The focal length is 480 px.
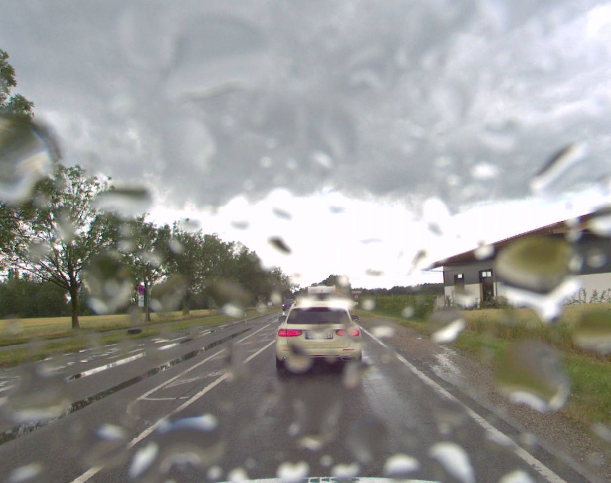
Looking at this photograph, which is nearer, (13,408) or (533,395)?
(533,395)

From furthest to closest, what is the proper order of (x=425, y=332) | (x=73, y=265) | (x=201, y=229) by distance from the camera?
(x=201, y=229), (x=73, y=265), (x=425, y=332)

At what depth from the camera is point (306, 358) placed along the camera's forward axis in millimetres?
9259

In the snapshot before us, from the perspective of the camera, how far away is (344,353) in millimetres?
9199

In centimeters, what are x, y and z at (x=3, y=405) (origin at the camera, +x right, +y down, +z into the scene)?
(-493, 267, 772)

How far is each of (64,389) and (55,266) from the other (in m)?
24.8

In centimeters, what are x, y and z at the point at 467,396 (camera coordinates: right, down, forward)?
(247, 233, 706)

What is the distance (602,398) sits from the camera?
5.84 meters

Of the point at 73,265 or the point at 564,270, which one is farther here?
the point at 564,270

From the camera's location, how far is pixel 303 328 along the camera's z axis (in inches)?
369

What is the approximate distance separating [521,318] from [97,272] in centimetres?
3030

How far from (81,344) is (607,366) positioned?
21807mm

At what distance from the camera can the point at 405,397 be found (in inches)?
270

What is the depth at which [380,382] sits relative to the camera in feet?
26.9

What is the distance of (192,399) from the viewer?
7.25 m

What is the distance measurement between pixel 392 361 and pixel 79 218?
90.7 feet

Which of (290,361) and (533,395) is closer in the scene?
(533,395)

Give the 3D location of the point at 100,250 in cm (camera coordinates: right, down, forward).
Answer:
(-1323, 69, 3145)

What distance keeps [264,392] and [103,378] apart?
4358 mm

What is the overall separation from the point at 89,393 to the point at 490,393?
22.6ft

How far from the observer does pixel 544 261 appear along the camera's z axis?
5139 centimetres

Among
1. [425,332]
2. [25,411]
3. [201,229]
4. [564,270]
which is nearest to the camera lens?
[25,411]

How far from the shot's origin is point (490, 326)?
2036 centimetres
